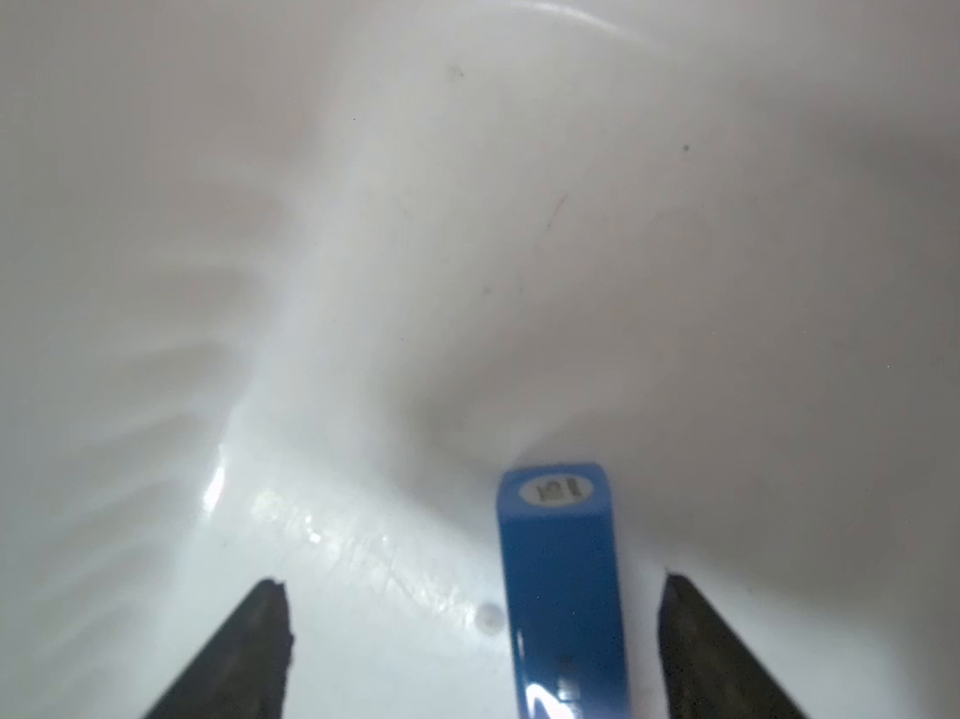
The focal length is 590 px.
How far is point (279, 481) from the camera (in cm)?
12.7
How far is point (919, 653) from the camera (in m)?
0.105
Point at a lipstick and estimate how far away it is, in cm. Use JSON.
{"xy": [572, 632], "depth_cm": 9.2}
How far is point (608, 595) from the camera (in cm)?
9.2
